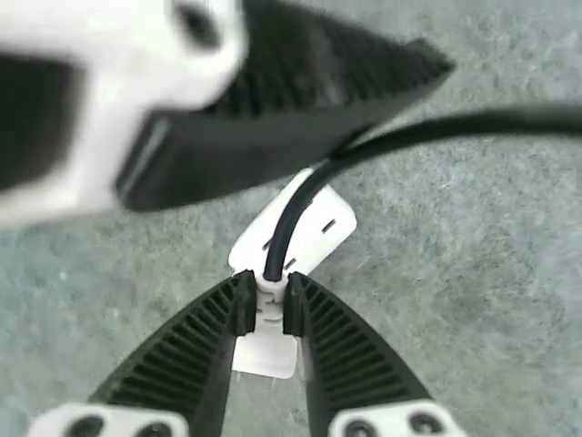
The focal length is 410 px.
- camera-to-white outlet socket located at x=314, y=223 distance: 16 cm.
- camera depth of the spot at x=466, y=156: 19 cm.
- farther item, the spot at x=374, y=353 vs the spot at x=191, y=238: The spot at x=191, y=238.
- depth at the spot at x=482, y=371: 20 cm.
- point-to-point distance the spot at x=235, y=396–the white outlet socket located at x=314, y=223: 9 cm.
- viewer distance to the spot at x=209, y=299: 11 cm.
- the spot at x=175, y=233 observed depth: 18 cm.
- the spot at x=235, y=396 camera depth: 19 cm.
